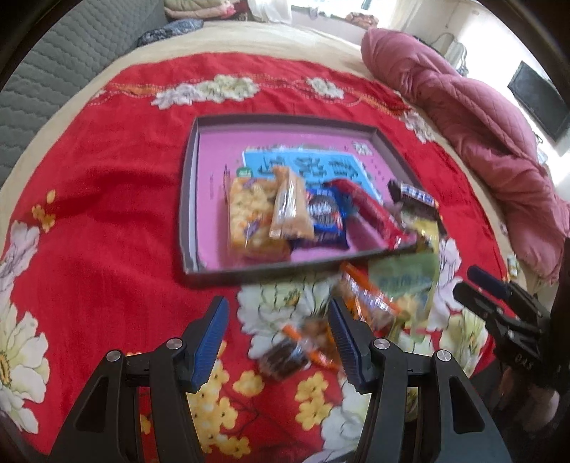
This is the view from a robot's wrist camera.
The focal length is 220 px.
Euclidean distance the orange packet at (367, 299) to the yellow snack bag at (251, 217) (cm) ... 12
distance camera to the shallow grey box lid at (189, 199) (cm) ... 20
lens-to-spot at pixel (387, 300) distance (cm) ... 18
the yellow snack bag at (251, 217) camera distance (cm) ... 18
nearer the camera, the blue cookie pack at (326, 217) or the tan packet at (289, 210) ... tan packet
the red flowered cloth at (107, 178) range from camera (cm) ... 19
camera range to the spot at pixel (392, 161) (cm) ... 30
